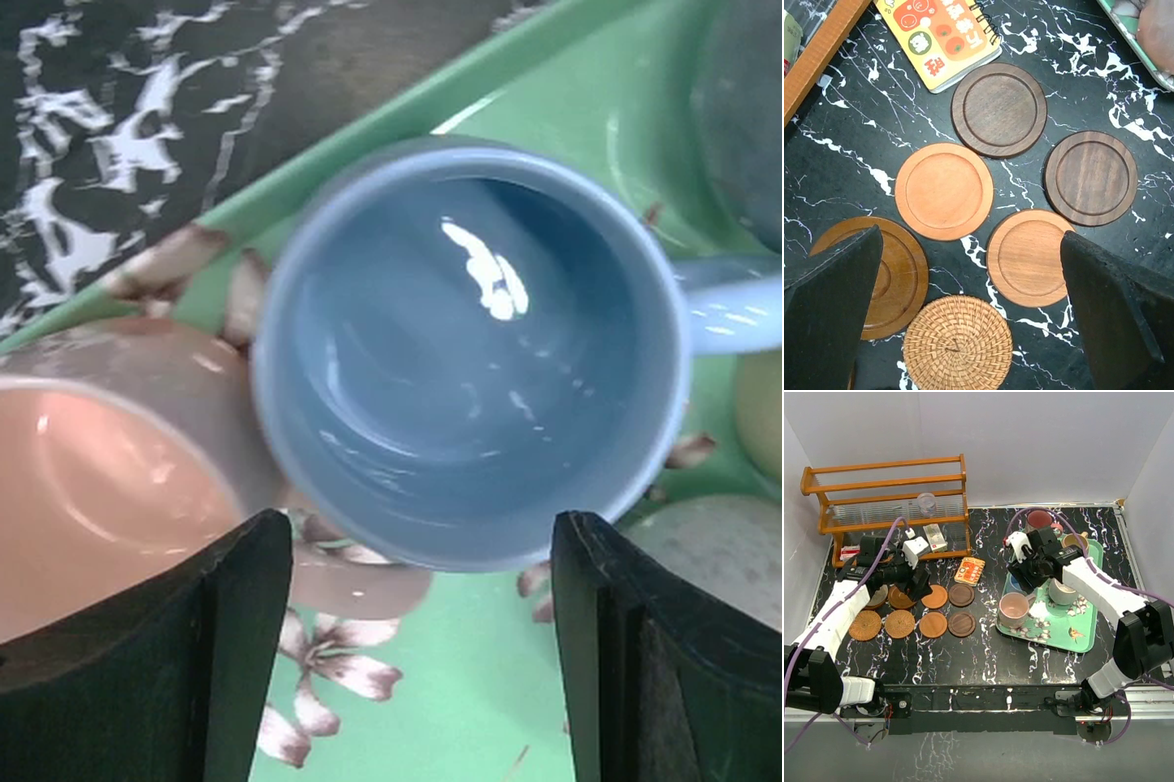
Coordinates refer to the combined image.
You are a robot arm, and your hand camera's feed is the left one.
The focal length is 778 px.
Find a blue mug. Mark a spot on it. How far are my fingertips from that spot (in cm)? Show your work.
Where the fingertips would meet: pixel (420, 524), depth ≈ 14.9 cm
Blue mug: pixel (472, 341), depth ≈ 24.3 cm
Ahead = object depth - fingertip depth = 24.3 - 14.9 = 9.4 cm
Right of the fingertips ≈ 1.1 cm
Down from the fingertips ≈ -4.6 cm
Distance = sqrt(ahead^2 + right^2 + down^2) = sqrt(9.4^2 + 1.1^2 + (-4.6)^2) = 10.5 cm
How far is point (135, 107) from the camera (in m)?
0.218
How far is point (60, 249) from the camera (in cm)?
22.8
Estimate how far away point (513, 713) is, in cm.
29.2
